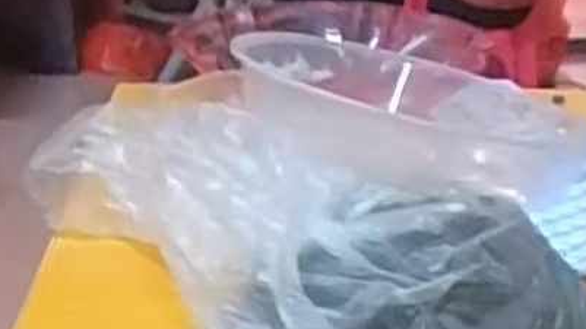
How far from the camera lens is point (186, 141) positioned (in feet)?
1.482

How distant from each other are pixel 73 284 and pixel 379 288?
20.4cm

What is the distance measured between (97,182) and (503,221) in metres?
0.252

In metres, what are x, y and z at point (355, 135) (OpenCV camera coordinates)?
(0.041, -0.018, 0.656)

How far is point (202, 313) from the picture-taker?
1.451 feet

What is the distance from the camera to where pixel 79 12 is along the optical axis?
2.590 meters

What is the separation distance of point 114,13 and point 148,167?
2376 millimetres

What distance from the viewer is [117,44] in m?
2.550

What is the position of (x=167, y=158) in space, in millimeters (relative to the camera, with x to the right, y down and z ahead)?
(-55, -2, 448)

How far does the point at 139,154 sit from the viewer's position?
445 mm

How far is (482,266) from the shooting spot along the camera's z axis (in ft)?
1.489

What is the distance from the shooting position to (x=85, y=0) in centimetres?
267.3

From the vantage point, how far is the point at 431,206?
1.611ft

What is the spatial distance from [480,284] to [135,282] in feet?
0.692

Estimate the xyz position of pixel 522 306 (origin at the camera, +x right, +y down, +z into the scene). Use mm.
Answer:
(104, 64, 451)

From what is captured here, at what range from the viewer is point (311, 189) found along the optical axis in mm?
539

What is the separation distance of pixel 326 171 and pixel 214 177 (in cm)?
10.7
